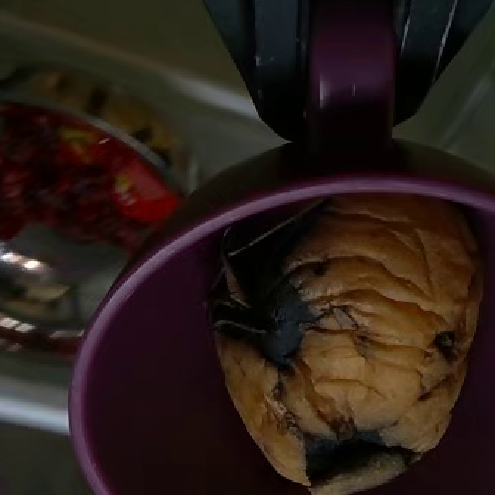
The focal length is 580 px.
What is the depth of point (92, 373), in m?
0.101
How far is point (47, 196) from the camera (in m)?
0.303
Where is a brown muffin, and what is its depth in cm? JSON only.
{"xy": [345, 307], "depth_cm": 10.2}
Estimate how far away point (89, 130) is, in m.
0.275
